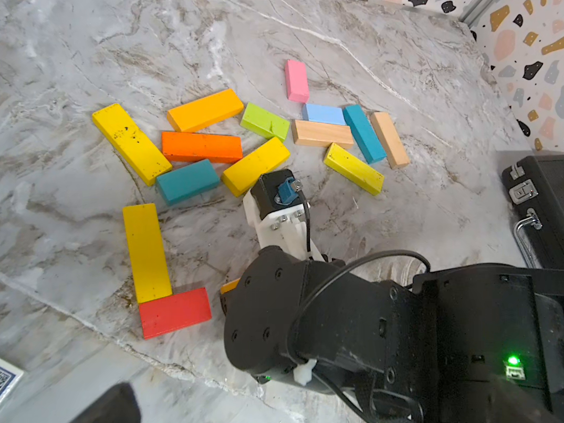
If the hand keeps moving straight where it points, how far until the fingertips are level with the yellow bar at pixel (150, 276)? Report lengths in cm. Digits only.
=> 20.1
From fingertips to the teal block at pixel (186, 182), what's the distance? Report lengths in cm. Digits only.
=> 32.2
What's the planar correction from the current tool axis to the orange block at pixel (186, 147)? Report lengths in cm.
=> left 14.0 and down 4.3
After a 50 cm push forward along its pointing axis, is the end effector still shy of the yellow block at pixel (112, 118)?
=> Nope.
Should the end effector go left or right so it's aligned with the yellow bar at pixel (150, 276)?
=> left
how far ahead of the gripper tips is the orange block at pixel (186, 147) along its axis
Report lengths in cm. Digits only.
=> 31.5
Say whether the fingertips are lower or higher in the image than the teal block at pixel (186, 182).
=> Lower.
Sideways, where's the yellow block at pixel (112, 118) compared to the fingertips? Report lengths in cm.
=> left 20.9
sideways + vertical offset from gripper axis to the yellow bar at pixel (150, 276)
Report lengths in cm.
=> left 14.9 and down 12.1
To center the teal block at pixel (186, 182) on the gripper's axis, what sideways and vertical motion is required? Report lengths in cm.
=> left 13.4 and down 6.9
